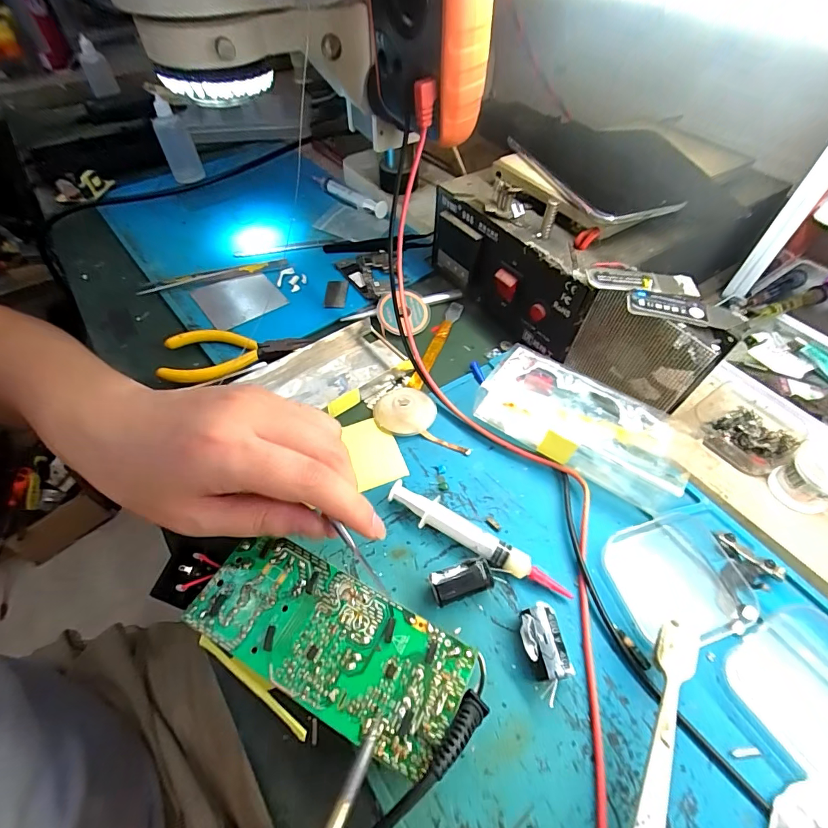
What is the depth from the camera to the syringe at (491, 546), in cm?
24.5
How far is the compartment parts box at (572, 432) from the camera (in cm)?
28.2
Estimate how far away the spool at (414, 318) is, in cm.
36.2
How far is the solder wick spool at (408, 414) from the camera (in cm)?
30.3
